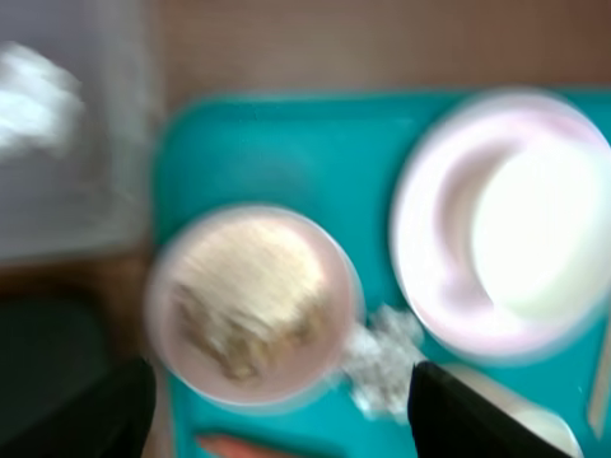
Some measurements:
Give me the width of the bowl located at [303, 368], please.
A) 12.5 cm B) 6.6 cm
A
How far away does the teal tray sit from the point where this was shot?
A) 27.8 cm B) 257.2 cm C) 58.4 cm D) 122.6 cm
A
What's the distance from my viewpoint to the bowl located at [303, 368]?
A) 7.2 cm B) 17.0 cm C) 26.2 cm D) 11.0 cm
C
